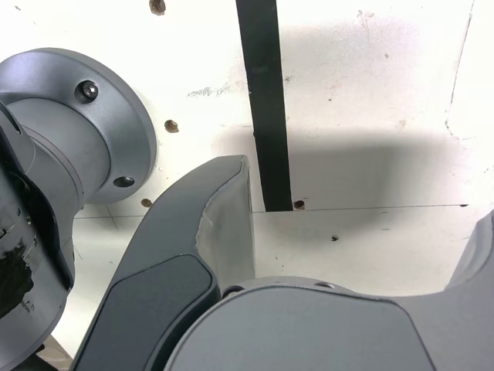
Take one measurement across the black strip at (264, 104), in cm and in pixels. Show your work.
Actual size ≈ 1.9 cm
Edges: (251, 106), (284, 102)
Apparent size = √((284 − 251)² + (106 − 102)²) = 33 px
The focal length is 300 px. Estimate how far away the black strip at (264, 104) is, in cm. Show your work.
Distance = focal length × actual size ÷ apparent size = 300 × 1.9 ÷ 33 = 17.3 cm
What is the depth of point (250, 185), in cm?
21.2
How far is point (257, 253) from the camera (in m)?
0.250
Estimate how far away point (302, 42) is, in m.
0.157
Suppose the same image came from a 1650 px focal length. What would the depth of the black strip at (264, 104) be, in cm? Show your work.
Distance = focal length × actual size ÷ apparent size = 1650 × 1.9 ÷ 33 = 95.0 cm
